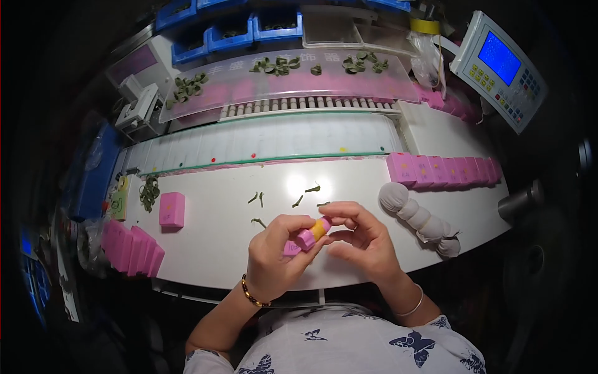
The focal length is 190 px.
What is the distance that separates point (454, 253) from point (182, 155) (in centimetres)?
66.5

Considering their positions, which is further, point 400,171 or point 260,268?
point 400,171

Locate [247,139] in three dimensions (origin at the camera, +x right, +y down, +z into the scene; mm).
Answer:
(-121, -107, 410)

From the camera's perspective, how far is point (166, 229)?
35.3 centimetres

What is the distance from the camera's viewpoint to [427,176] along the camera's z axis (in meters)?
0.352

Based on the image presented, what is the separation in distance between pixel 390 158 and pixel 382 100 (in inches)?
7.50

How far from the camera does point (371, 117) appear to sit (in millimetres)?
429

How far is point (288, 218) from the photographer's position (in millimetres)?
209

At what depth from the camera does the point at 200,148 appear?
409mm

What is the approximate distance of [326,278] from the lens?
329 mm

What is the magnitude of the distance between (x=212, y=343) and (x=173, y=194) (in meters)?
0.305

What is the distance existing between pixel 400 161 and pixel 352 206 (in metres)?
0.215

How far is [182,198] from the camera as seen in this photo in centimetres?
36.3

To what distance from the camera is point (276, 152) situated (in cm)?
40.0

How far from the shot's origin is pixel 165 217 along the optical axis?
12.86 inches

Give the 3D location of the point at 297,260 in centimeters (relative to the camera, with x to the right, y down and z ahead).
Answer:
(-0.4, 8.7, 21.4)

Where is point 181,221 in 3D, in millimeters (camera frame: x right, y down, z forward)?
(-260, 74, 350)

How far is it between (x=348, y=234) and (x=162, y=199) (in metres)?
0.388

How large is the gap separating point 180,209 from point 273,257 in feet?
0.930
